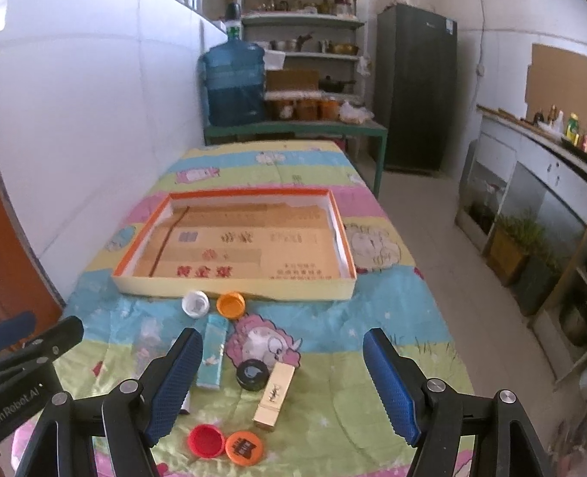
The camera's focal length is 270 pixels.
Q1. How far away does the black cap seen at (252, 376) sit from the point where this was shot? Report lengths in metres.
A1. It's roughly 0.209 m from the lens.

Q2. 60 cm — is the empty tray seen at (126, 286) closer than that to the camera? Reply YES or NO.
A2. YES

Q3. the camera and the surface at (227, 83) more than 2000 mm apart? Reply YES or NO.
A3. NO

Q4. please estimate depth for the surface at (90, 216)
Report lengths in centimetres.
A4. 35.4 cm, roughly.

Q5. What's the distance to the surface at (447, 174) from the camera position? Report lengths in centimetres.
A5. Approximately 213.4 cm.

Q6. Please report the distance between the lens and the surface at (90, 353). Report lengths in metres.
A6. Looks like 0.215 m.

